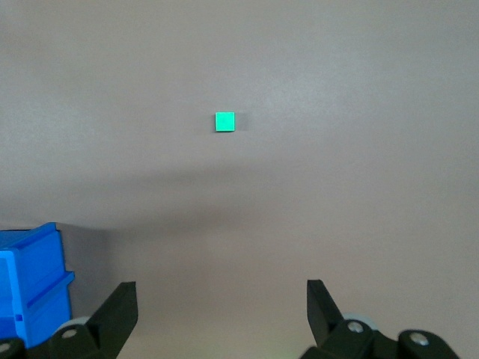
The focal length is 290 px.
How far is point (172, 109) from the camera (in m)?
0.576
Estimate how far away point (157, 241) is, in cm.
63.1
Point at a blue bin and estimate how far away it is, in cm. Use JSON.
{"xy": [35, 280], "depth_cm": 55.1}
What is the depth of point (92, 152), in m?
0.597
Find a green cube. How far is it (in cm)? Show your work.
Position in the image: (225, 119)
Edge pixels: (215, 121), (234, 121)
Span in pixels = 234 - 215 = 19 px
True span ≈ 3.6 cm
Depth = focal length · true span / span in pixels = 290 · 3.6 / 19 = 54.9 cm
